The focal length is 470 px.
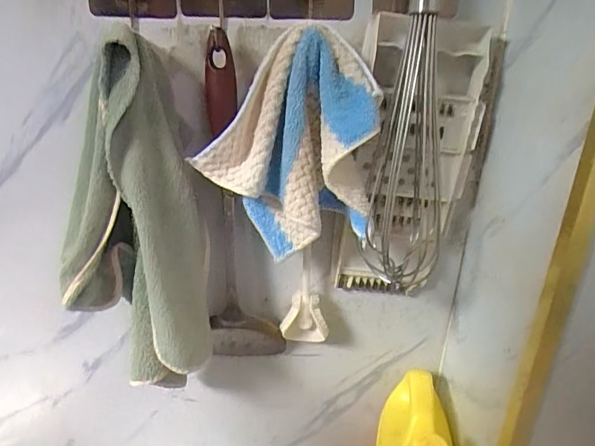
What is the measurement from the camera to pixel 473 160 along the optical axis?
16.22 inches

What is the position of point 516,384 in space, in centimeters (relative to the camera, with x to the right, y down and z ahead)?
(16.6, 12.3, 35.8)

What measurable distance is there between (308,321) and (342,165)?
0.647 ft

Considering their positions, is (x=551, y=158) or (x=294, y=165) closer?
(x=551, y=158)

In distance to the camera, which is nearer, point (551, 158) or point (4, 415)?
point (551, 158)

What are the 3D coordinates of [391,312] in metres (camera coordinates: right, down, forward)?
(0.100, 0.095, 0.505)

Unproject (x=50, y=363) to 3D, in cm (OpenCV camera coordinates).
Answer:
(-28.2, 16.1, 53.8)

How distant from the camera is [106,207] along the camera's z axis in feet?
1.245

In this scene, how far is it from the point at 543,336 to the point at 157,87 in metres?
0.348

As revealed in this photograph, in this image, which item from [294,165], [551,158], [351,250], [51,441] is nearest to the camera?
[551,158]

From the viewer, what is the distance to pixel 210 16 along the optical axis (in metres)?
0.361

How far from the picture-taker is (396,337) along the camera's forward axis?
0.517 meters

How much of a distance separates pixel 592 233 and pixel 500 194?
10.4 cm

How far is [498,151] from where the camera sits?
402 millimetres

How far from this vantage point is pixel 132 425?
58.5 centimetres

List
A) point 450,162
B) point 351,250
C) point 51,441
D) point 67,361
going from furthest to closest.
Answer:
point 51,441
point 67,361
point 351,250
point 450,162

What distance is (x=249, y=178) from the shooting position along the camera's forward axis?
0.378 meters

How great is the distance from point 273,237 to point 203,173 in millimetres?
86

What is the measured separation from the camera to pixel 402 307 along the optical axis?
0.502 metres

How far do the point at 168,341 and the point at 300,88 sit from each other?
23.9 cm

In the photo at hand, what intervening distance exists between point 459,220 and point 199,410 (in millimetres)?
376

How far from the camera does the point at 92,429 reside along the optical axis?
58.8 cm
